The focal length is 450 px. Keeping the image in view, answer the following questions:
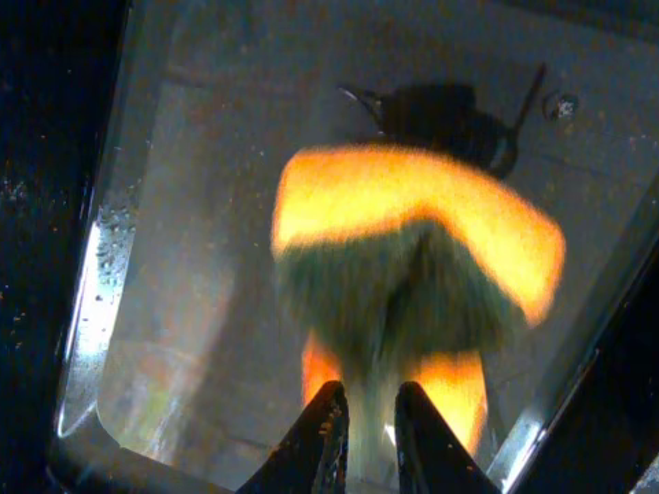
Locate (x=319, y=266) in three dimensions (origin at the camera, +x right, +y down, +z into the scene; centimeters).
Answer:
(-0.2, 0.5, 12.2)

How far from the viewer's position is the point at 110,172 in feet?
0.510

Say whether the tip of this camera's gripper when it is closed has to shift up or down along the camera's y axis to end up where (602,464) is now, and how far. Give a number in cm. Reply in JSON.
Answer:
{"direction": "down", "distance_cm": 2.9}

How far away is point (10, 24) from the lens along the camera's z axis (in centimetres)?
11.1

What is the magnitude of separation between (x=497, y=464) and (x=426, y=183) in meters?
0.111

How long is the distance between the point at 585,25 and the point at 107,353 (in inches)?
7.66

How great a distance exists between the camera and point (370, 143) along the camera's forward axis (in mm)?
135

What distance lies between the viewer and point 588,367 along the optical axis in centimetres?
13.8

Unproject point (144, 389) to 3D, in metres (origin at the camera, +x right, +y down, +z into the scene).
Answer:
(-0.071, 0.055, 0.179)

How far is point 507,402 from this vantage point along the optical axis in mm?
149

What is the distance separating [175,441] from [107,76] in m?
0.137

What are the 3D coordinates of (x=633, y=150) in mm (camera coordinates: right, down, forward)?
(87, -28, 120)

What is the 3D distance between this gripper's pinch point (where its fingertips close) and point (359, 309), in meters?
0.028

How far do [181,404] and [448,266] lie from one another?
0.122m

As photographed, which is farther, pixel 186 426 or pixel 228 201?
pixel 186 426

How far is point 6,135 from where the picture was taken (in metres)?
0.122

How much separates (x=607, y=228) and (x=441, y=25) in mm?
77

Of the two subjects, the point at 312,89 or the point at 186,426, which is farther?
the point at 186,426

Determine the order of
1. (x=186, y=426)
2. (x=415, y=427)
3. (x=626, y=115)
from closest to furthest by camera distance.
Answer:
(x=415, y=427)
(x=626, y=115)
(x=186, y=426)

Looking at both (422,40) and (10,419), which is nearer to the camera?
(422,40)

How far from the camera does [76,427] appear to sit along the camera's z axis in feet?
0.629

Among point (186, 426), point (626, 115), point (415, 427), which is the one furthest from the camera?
point (186, 426)

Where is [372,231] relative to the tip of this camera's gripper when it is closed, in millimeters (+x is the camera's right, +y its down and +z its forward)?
(4, -38, 20)

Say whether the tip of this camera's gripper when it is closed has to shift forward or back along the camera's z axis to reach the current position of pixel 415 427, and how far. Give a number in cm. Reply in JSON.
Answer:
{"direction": "back", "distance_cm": 2.3}

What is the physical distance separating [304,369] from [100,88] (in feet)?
0.372

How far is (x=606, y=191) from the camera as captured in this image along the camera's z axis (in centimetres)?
12.4

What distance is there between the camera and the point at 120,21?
13.8 centimetres
